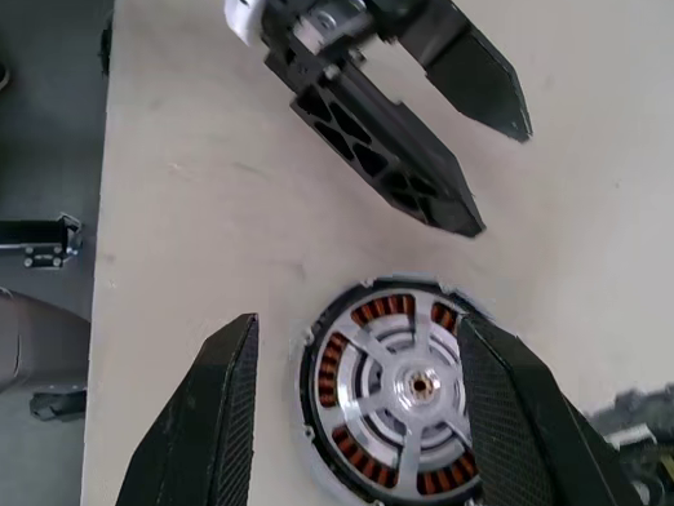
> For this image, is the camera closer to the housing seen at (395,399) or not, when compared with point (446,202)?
Nope.
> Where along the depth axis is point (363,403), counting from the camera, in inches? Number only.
7.9
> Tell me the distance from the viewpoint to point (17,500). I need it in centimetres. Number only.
75.0
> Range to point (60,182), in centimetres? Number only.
86.6
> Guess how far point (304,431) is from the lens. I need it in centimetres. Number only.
19.3
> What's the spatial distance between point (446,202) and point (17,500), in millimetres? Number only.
881
